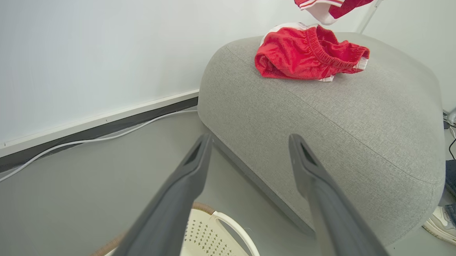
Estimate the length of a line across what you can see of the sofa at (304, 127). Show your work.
Physical size ~ 50.8 cm
Edges: (197, 109), (444, 152)
Size in the image = sqrt((444 - 197)**2 + (152 - 109)**2) = 251 px
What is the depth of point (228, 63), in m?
0.404
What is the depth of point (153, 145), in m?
0.519
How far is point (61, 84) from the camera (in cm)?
36.7
